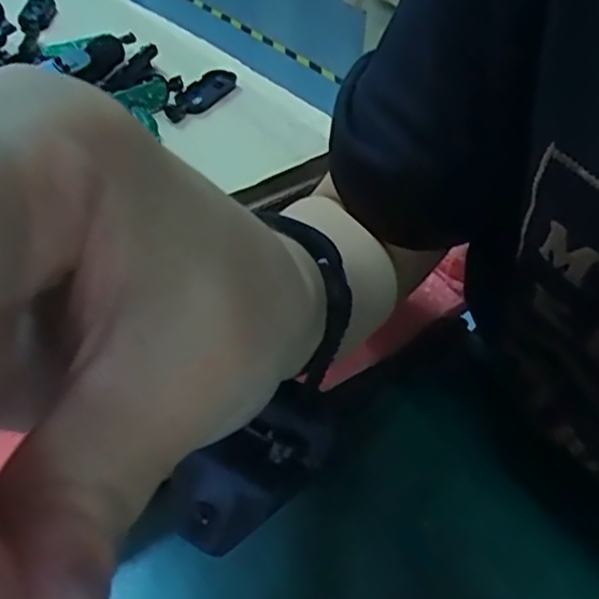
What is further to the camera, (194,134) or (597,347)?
(194,134)

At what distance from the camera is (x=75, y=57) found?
37.6cm

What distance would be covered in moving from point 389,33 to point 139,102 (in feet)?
0.477

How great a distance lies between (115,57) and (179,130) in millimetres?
76

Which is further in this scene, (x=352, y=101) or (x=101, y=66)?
(x=101, y=66)

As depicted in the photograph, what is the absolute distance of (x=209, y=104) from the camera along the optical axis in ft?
1.251

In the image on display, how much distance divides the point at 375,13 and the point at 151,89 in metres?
1.984

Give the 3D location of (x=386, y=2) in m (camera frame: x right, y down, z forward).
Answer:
(0.283, -0.965, 2.170)

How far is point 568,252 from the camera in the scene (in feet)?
0.748

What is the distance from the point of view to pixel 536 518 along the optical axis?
11.15 inches

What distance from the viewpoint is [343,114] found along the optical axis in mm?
301

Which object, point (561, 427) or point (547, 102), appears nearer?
point (547, 102)

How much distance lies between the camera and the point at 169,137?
363 millimetres

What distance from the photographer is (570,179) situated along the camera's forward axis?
0.716 feet

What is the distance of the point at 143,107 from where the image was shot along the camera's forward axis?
36.1 centimetres

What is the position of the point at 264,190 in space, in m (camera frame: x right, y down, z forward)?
(-0.018, -0.055, 0.340)

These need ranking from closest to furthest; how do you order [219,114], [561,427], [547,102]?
[547,102]
[561,427]
[219,114]

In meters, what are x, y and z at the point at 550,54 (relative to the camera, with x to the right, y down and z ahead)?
(0.081, -0.080, 0.217)

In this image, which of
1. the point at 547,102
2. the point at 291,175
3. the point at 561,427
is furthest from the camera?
the point at 291,175

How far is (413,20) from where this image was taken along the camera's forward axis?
10.85 inches

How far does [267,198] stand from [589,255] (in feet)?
0.558

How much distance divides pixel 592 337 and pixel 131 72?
27.5cm

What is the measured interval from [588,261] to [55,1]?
0.416 metres
